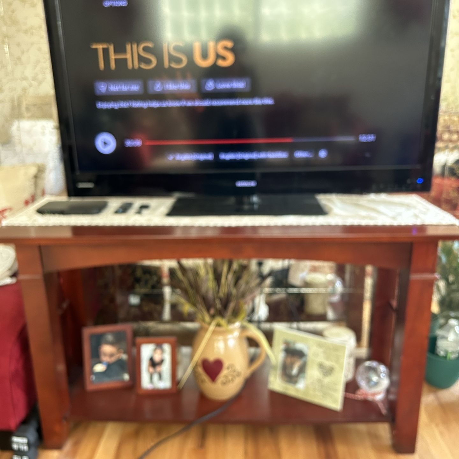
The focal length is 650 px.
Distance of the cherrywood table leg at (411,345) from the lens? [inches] 63.5
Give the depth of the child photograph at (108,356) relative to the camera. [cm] 181.7
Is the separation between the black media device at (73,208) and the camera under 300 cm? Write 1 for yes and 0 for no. 1
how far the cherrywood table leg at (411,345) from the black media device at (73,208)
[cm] 93.1
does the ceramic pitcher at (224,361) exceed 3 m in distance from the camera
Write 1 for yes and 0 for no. 0
